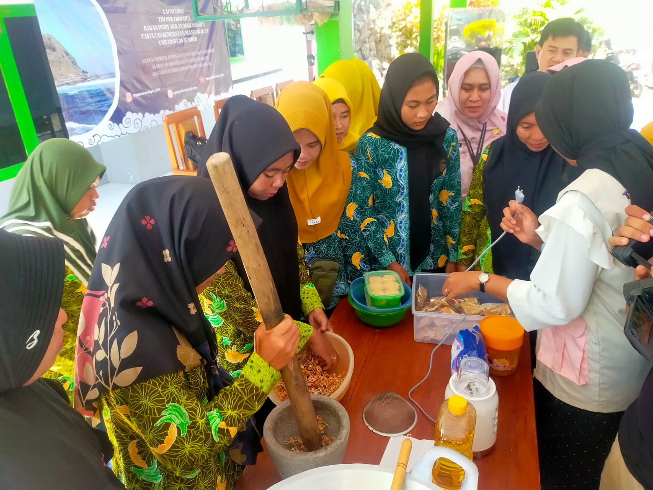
Of pixel [144, 362] and the plastic food container at [443, 321], the more distant from the viewpoint is the plastic food container at [443, 321].
The camera sees the stone mortar at a depth of 1.2m.
Depth comparison of the white plastic bowl at [339, 368] and pixel [57, 263]: the farther is the white plastic bowl at [339, 368].
Between pixel [183, 41] and pixel [616, 285], the greater distance from the camera belongs to pixel [183, 41].
The straight-line distance between the stone mortar at [289, 428] and the white plastic bowl at [339, 368] is 0.4m.
